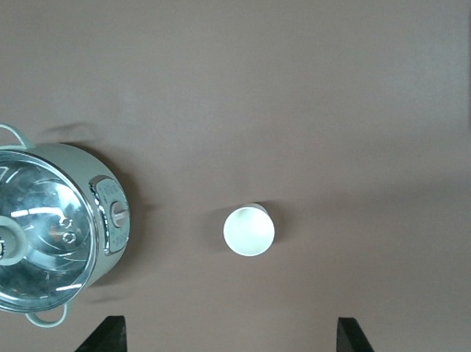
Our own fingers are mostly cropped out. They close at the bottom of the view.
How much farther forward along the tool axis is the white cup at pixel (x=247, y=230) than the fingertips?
0.39 metres
